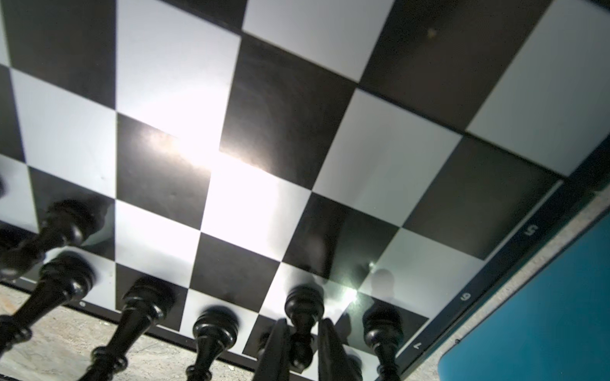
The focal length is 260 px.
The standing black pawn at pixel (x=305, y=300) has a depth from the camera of 4.0 in.
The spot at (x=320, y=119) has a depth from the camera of 2.9 in.
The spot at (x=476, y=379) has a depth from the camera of 4.7 in.
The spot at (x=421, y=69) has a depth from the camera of 2.5 in.
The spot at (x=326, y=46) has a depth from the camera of 2.5 in.
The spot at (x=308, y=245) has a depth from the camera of 3.7 in.
